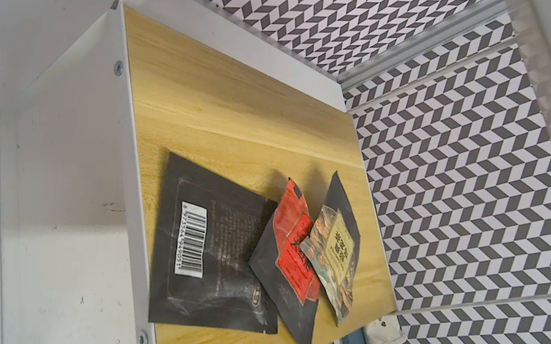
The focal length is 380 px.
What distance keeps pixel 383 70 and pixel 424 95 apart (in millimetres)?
100

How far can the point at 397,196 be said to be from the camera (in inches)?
34.61

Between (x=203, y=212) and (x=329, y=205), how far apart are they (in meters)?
0.133

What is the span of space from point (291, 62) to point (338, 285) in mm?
547

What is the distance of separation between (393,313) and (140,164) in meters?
0.314

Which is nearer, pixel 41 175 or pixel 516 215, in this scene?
pixel 41 175

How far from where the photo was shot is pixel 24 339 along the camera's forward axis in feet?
0.853

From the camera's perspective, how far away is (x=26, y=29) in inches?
12.38

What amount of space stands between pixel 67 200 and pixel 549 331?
810mm

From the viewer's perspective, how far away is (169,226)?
7.26 inches

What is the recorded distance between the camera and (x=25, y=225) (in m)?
0.279

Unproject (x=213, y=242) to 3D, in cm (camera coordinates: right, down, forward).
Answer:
(-3.4, 3.6, 20.5)

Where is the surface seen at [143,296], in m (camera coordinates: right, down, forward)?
(-0.061, 0.054, 0.171)

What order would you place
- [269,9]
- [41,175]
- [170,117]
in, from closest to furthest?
[170,117] < [41,175] < [269,9]

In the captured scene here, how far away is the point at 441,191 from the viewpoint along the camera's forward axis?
32.84 inches

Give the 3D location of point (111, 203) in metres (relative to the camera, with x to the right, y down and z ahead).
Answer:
(-0.157, 0.029, 0.348)

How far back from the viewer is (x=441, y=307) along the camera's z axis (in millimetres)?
828

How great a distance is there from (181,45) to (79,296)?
0.703 feet

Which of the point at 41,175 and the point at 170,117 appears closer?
the point at 170,117

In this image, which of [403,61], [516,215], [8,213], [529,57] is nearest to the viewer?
[529,57]

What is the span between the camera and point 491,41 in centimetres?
78.9

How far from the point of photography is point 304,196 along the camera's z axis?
305 millimetres

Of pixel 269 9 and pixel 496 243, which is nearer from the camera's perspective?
pixel 269 9
